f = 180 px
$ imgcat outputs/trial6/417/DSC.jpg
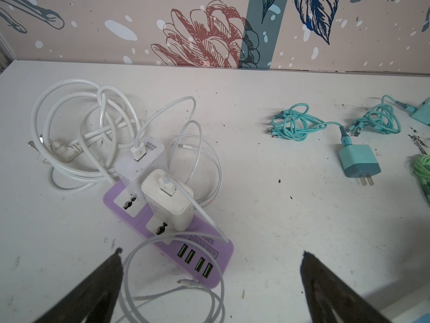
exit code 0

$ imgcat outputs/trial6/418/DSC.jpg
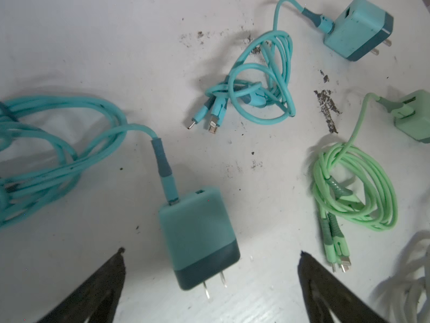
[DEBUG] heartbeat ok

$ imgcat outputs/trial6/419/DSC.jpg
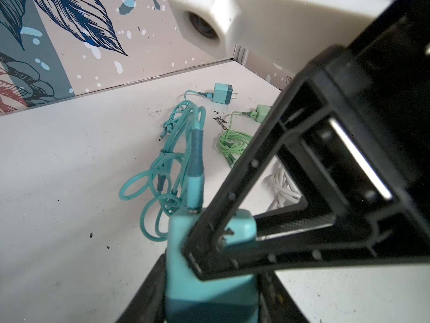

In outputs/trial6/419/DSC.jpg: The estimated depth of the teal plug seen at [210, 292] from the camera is 3.0 in.
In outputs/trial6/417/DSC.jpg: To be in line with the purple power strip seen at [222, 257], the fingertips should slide 0.5 in right.
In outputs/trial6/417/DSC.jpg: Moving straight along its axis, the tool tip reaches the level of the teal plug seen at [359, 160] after 7.3 in.
